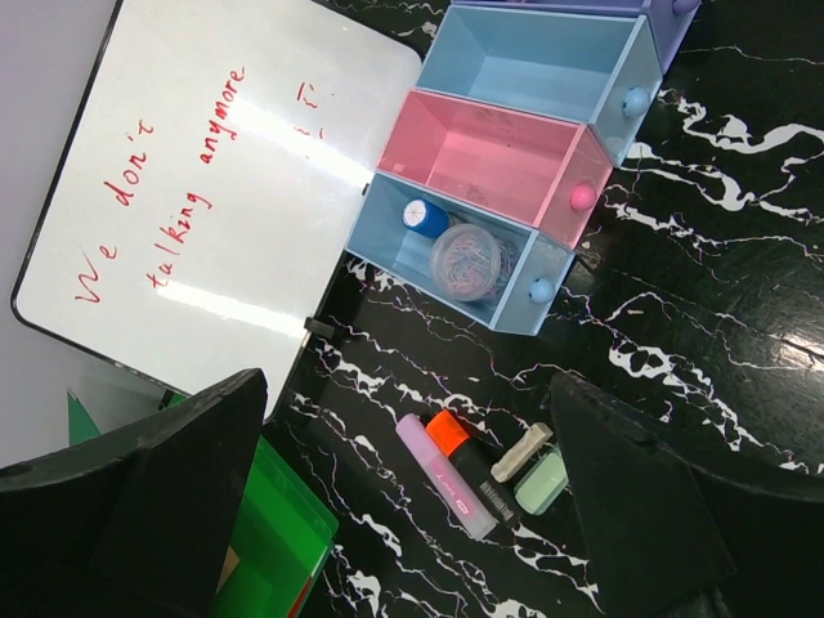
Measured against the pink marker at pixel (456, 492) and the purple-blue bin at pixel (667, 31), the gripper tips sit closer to the pink marker.
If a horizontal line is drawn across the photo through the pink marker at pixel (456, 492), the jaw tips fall above it.
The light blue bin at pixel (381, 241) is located 332 mm from the end effector's fingertips.
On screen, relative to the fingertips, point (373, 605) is lower.
